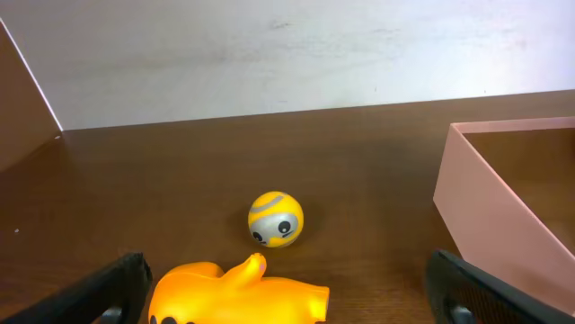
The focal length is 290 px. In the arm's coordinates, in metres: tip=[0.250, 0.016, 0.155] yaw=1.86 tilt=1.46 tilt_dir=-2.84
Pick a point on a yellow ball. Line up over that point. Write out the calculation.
Yellow ball: at (276, 219)
Going straight down, the gripper lands: below the image
Error right in the image ~ -0.023 m
Error up in the image ~ 0.156 m
Image right, in the arm's axes = (cos(yaw), sin(yaw)) = (cos(1.86), sin(1.86)) = (-0.285, 0.958)
Image up, in the arm's axes = (-sin(yaw), cos(yaw)) = (-0.958, -0.285)
Move = error right * image right + error up * image up = -0.023 * (-0.285, 0.958) + 0.156 * (-0.958, -0.285) = (-0.143, -0.066) m
Goal = tip + move = (0.250, 0.016) + (-0.143, -0.066) = (0.107, -0.050) m
Length of the move = sqrt((-0.143)**2 + (-0.066)**2) = 0.157 m
Lined up before the move (within 0.02 m)? 0.157 >= 0.02, so no
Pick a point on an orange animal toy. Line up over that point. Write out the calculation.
Orange animal toy: at (238, 295)
Going straight down, the gripper lands: below the image
Error right in the image ~ -0.047 m
Error up in the image ~ 0.068 m
Image right, in the arm's axes = (cos(yaw), sin(yaw)) = (cos(1.86), sin(1.86)) = (-0.285, 0.958)
Image up, in the arm's axes = (-sin(yaw), cos(yaw)) = (-0.958, -0.285)
Move = error right * image right + error up * image up = -0.047 * (-0.285, 0.958) + 0.068 * (-0.958, -0.285) = (-0.052, -0.064) m
Goal = tip + move = (0.250, 0.016) + (-0.052, -0.064) = (0.198, -0.048) m
Length of the move = sqrt((-0.052)**2 + (-0.064)**2) = 0.082 m
Lined up before the move (within 0.02 m)? 0.082 >= 0.02, so no
